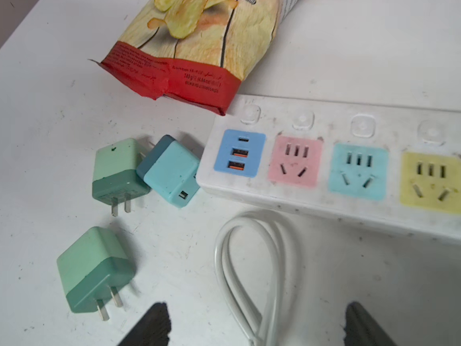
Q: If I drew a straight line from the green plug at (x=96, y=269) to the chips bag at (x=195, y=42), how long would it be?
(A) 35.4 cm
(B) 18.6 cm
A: B
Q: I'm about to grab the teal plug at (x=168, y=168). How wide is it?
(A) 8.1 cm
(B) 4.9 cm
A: B
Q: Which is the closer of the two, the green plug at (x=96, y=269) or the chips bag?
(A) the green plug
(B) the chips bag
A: A
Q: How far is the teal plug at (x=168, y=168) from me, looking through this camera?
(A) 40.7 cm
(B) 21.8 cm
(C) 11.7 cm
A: B
